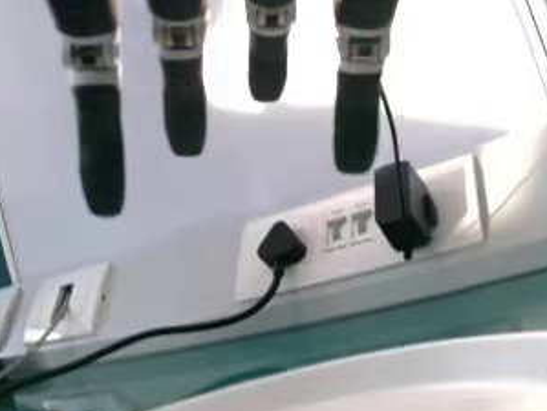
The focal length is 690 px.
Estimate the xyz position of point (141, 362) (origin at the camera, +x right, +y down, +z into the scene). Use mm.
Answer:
(-120, 148, 625)

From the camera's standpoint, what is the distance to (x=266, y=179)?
0.701 metres

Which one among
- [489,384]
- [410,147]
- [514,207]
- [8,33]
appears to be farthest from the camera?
[8,33]

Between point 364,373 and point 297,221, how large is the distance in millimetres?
327

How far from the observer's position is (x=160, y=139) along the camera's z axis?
76.3 cm

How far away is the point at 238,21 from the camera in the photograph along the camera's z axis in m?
0.705

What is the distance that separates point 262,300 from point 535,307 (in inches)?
9.79

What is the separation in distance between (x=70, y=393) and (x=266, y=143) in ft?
1.023

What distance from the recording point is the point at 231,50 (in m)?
0.711

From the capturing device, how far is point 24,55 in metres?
0.867

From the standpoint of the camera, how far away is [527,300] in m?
0.419

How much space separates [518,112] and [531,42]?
0.204 feet

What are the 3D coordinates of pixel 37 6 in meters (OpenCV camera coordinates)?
(-0.310, -0.262, 0.848)

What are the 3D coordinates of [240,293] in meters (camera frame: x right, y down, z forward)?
(-0.029, 0.080, 0.622)

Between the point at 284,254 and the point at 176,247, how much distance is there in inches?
6.96

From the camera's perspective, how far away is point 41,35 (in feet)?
2.784

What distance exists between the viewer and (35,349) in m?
0.759

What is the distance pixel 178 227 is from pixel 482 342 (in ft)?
1.683

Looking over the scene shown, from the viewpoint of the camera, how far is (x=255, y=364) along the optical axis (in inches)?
19.84

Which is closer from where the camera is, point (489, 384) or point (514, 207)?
point (489, 384)

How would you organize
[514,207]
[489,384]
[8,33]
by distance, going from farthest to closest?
[8,33], [514,207], [489,384]

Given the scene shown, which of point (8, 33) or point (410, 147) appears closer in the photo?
point (410, 147)
